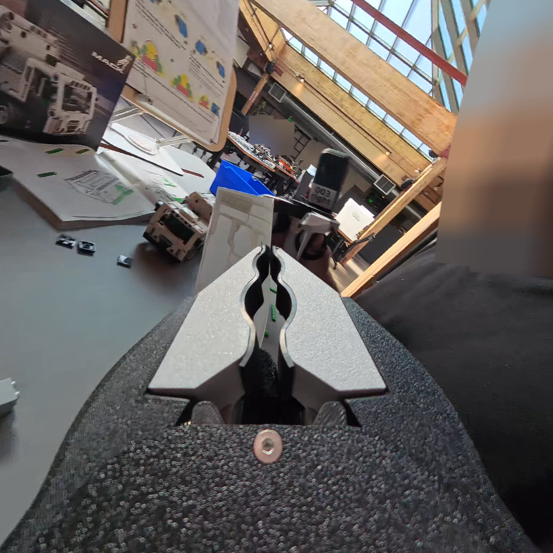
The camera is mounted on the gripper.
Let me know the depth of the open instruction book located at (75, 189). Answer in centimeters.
I'd estimate 35.5 centimeters.
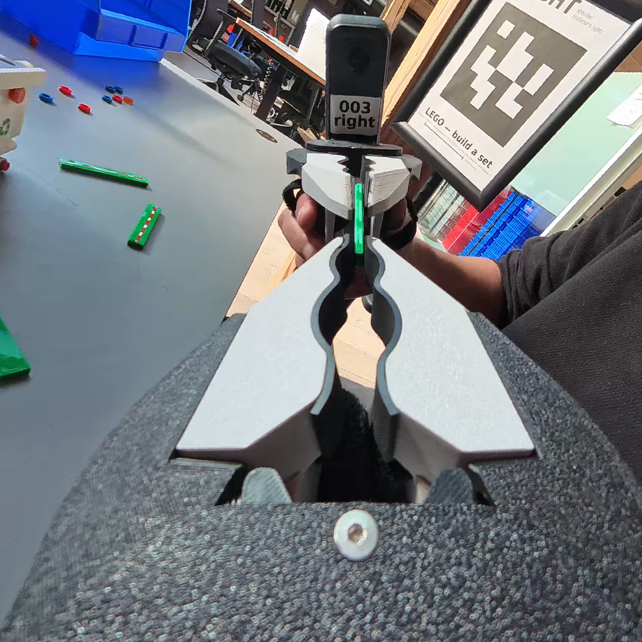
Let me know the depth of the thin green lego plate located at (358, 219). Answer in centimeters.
I'd estimate 14.4 centimeters.
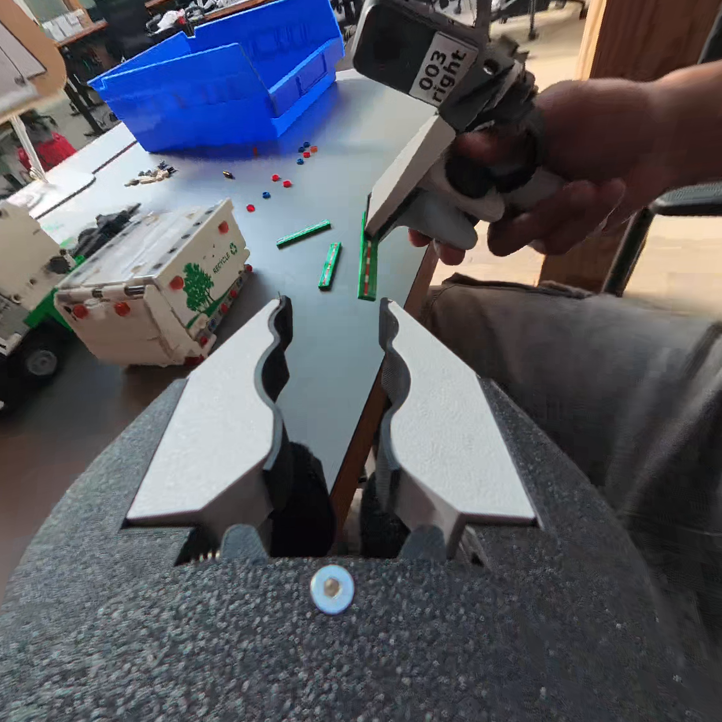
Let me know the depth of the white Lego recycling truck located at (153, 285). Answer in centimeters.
I'd estimate 18.4 centimeters.
